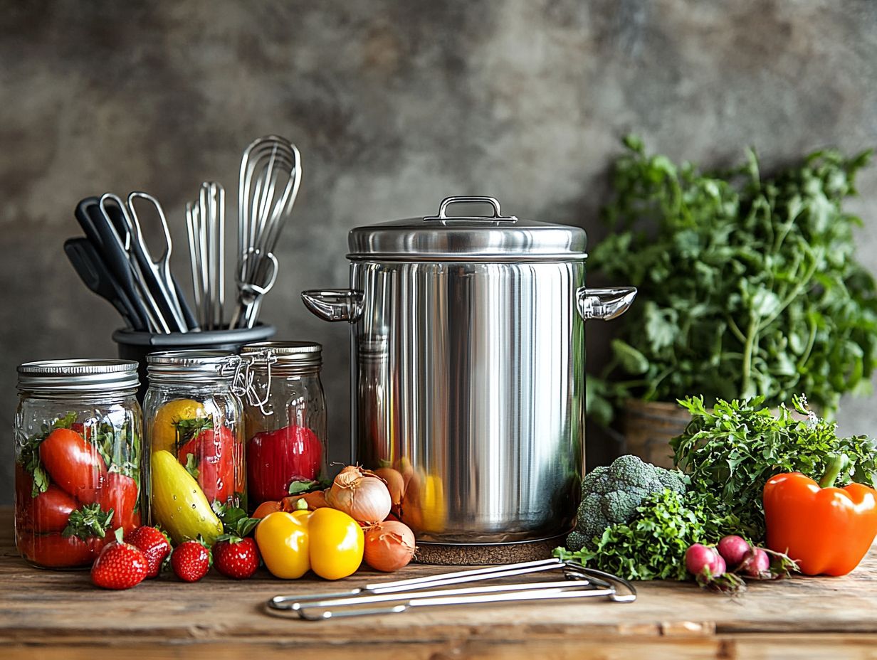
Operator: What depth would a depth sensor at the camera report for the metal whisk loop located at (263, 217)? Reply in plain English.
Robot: Roughly 1230 millimeters.
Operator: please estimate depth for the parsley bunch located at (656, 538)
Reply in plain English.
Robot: 926 millimeters from the camera.
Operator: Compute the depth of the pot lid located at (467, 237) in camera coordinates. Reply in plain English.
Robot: Looks like 945 millimeters.
